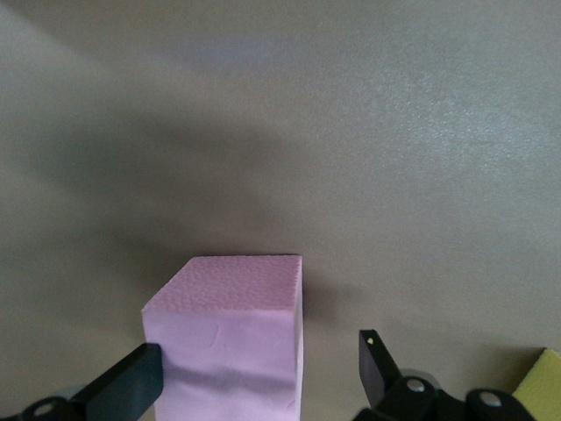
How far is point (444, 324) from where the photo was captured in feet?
0.60

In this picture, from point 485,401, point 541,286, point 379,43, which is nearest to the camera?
point 485,401

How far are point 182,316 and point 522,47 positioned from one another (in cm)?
18.5

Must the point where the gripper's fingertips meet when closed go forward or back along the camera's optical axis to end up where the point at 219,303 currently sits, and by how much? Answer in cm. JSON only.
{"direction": "back", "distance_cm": 3.2}

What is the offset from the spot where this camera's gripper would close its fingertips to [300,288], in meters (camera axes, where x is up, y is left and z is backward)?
(0.022, -0.019, -0.004)

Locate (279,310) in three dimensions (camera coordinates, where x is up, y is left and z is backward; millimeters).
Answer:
(-36, 1, -125)

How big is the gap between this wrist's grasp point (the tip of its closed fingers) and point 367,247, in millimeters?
70

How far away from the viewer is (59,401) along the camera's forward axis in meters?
0.10

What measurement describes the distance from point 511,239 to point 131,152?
0.20 m

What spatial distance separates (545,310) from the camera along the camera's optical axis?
178mm

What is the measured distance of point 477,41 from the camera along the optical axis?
0.15 meters

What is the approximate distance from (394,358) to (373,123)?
0.13 m

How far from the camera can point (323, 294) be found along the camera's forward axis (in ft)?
0.60

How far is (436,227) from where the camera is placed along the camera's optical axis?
0.562 ft

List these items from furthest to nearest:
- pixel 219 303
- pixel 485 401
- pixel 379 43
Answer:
pixel 379 43 → pixel 219 303 → pixel 485 401

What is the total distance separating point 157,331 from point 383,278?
0.373ft

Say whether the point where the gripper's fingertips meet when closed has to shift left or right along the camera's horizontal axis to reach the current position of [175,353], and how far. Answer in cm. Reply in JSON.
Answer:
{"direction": "left", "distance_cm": 3.1}

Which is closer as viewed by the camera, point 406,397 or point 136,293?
point 406,397

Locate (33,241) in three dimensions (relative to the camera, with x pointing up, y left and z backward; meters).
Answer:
(-0.016, 0.135, -0.183)

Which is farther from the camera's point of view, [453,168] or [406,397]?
[453,168]

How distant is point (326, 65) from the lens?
0.16 metres

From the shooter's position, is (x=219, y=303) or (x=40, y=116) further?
(x=40, y=116)

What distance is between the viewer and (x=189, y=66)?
6.28 inches

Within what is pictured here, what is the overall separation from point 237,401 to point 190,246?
3.18 inches

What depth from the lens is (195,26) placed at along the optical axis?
155 mm

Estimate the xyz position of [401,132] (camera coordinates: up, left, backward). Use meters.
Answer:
(0.038, -0.057, -0.162)

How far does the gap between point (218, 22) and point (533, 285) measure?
0.671 ft
